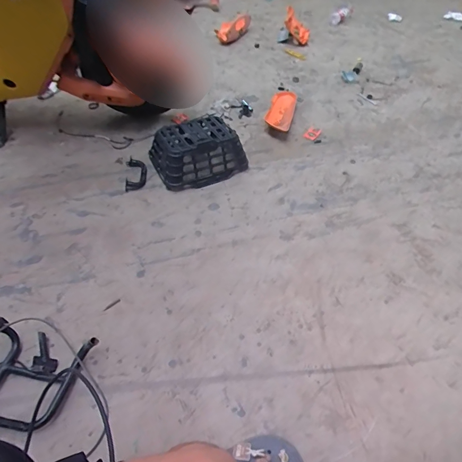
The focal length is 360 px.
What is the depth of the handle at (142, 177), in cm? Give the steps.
Opposite edges: (130, 157), (129, 191)
Actual size ≈ 12.1 cm
Size in the image = √((130 − 129)² + (191 − 157)²) = 34 px
Distance from the camera = focal length × actual size / size in the image = 360 × 12.1 / 34 = 128.1 cm
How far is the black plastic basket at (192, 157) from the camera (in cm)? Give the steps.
Opposite edges: (153, 166), (239, 139)
Actual size ≈ 31.9 cm
Size in the image = √((239 − 153)² + (166 − 139)²) = 90 px
Distance from the camera = focal length × actual size / size in the image = 360 × 31.9 / 90 = 127.6 cm
